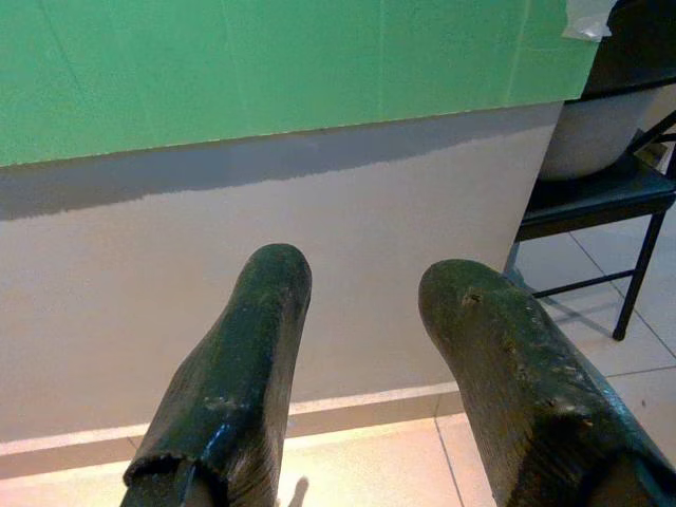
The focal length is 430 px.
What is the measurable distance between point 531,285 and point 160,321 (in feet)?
2.639

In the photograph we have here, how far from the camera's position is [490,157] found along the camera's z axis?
17.55 inches

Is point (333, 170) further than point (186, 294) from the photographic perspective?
No

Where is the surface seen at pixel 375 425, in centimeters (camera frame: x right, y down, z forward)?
(7.0, 32.9, 78.8)

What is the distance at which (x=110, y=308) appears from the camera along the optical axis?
0.527 meters

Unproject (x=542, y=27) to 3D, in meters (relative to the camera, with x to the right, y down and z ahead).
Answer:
(0.171, -0.183, 0.356)

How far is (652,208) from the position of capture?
2.591ft

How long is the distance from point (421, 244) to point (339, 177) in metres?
0.143

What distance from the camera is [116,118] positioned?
14.14 inches

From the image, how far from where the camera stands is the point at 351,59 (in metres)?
0.350

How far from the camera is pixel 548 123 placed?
42.6 centimetres

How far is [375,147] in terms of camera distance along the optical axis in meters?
0.420

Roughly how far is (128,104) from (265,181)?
137 mm

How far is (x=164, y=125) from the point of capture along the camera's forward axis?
36.8cm

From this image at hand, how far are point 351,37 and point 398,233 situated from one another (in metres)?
0.229

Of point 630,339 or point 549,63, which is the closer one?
point 549,63

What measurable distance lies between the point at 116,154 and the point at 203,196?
86 mm

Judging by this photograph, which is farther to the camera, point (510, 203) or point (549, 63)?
point (510, 203)

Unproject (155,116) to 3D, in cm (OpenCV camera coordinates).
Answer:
(-15.4, -11.1, 36.2)

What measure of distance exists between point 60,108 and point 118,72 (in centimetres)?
6.1

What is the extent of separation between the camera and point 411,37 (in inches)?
13.60

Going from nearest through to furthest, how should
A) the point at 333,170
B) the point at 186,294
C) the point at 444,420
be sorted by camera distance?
the point at 333,170
the point at 186,294
the point at 444,420

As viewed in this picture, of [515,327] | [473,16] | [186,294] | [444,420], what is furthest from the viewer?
[444,420]
